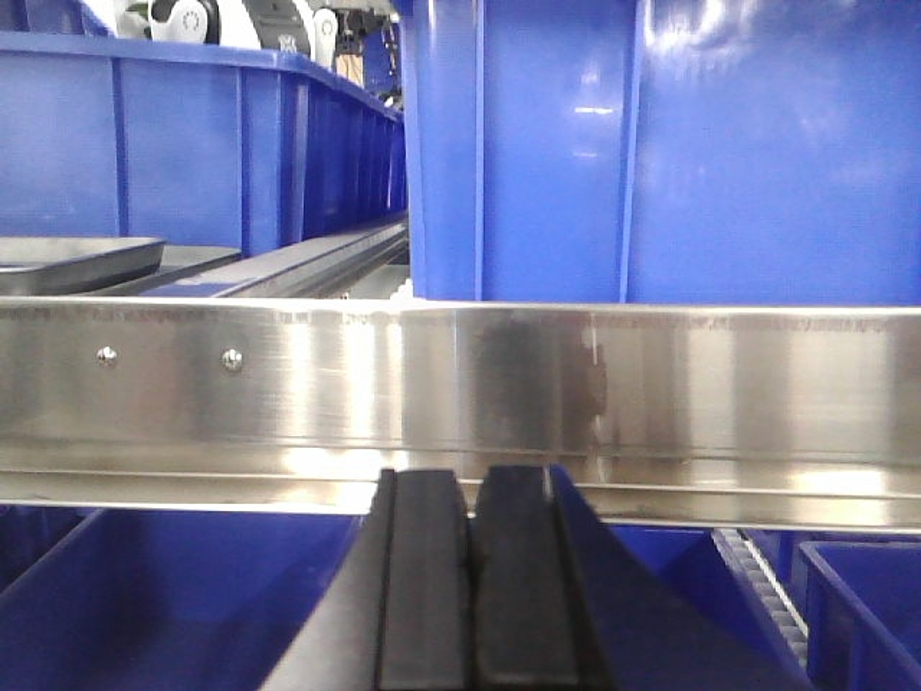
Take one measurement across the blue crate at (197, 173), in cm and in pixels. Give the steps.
True size ≈ 14.9 cm
Endpoints: (192, 244), (206, 46)
Size in the image = √((206 − 192)² + (244 − 46)²) = 198 px
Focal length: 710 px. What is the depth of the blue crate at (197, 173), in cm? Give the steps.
Distance = focal length × true size / size in the image = 710 × 14.9 / 198 = 53.4 cm
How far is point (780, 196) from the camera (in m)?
0.31
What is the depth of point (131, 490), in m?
0.34
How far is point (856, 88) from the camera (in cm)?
29.7
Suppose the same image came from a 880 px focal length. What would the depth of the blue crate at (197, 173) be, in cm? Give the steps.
Distance = focal length × true size / size in the image = 880 × 14.9 / 198 = 66.2 cm
